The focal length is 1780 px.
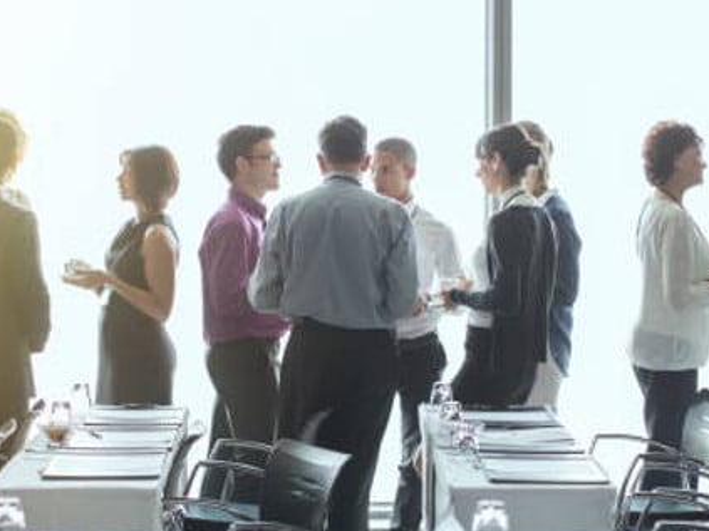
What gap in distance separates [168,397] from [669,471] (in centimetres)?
185

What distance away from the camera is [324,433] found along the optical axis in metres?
5.83

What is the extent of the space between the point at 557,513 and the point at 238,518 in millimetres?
1370

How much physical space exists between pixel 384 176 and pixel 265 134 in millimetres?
632

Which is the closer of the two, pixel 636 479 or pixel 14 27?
pixel 636 479

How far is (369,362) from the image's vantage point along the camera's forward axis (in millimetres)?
5858

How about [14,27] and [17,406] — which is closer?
[17,406]

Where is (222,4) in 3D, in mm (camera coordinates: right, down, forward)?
(-548, -1083, 7405)

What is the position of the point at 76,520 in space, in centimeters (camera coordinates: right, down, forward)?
(-74, 67, 471)

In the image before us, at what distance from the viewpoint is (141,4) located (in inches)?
291

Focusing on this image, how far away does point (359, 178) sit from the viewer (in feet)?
19.5

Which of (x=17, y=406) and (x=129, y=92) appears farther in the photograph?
(x=129, y=92)

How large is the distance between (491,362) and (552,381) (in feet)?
1.72

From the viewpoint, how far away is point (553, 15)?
7517mm

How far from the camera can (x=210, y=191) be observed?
7283 millimetres

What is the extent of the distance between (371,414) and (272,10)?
2.21m

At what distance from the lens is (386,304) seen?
5874mm

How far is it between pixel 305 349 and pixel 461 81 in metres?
2.11

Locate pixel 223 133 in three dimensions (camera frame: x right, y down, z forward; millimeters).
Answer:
(-477, -483, 6513)

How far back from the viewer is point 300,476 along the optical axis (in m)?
5.10

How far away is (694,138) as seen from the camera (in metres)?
6.46
